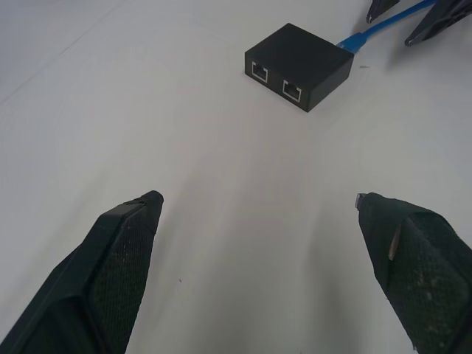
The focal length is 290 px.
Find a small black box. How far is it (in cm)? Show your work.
Pixel: (302, 66)
Edges: (262, 41), (336, 86)
Apparent span = √((336 − 262)² + (86 − 41)²) = 87 px
True span ≈ 5.9 cm
Distance = focal length × true span ÷ apparent span = 290 × 5.9 ÷ 87 = 19.7 cm
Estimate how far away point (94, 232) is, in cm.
7.0
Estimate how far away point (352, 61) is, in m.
0.187
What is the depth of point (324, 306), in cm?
12.2
